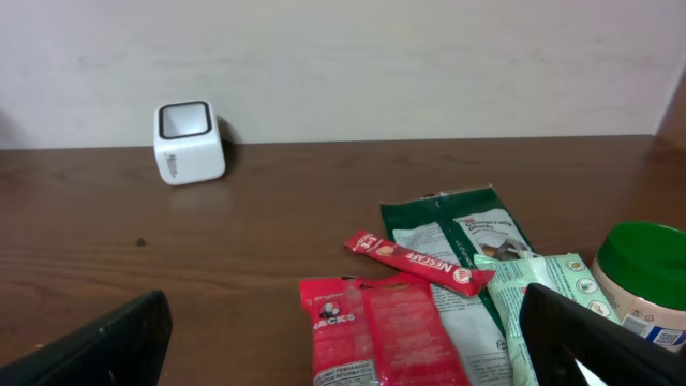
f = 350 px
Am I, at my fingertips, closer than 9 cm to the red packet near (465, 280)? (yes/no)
No.
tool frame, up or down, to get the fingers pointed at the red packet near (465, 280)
Down.
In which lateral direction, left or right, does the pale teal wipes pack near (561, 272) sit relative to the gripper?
Right.
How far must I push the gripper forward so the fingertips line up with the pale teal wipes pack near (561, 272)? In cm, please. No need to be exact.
~15 cm.
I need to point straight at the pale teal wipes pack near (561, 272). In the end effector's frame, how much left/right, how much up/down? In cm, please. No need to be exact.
17 cm to the right / 10 cm down.
